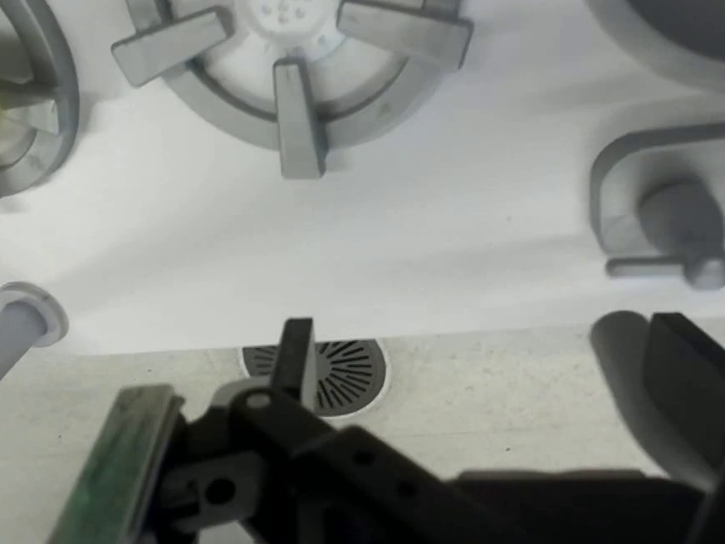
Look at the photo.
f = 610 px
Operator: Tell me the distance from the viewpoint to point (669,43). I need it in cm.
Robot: Roughly 22.7 centimeters.
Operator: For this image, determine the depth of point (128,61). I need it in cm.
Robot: I'd estimate 25.8 centimeters.
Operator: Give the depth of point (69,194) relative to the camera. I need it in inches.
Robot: 12.8 inches.
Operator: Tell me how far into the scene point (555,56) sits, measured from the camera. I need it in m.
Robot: Point (555,56) sits about 0.246 meters away.
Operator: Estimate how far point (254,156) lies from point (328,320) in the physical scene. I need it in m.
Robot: I get 0.101 meters.
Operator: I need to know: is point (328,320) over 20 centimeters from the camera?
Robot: yes
